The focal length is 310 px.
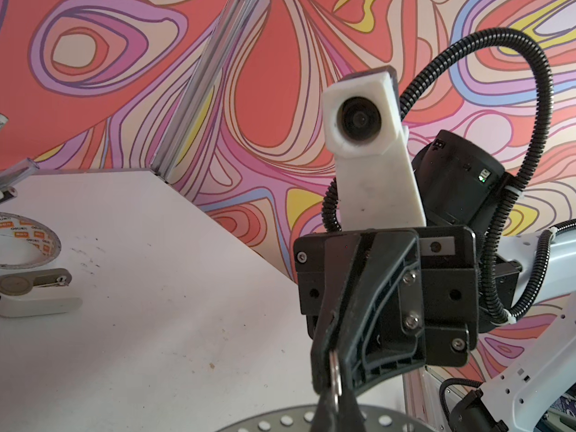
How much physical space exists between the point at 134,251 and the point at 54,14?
0.31 metres

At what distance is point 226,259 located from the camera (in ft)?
2.04

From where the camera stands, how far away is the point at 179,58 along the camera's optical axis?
699 millimetres

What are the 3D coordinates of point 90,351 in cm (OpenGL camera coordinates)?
(-19.9, -13.2, -34.5)

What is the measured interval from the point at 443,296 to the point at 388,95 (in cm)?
9.8

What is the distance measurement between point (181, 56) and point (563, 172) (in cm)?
82.1

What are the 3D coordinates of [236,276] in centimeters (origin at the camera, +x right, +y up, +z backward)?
(-9.1, -10.8, -59.4)

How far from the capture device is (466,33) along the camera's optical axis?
1.915ft

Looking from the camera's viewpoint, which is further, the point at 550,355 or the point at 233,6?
the point at 233,6

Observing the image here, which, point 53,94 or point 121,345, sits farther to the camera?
point 53,94

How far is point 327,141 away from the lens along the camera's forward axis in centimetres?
15.4

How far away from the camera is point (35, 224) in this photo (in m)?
0.42

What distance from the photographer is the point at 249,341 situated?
47.1 centimetres

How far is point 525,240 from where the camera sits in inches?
10.72

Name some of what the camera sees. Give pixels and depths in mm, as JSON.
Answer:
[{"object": "beige tape roll", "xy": [2, 245], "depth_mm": 401}, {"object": "small white-and-grey gadget", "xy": [35, 300], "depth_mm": 338}]

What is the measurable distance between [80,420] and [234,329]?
0.21 metres

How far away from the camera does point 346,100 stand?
0.15m

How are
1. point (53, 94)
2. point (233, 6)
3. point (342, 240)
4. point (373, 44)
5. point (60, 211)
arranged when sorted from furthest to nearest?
point (233, 6), point (373, 44), point (53, 94), point (60, 211), point (342, 240)
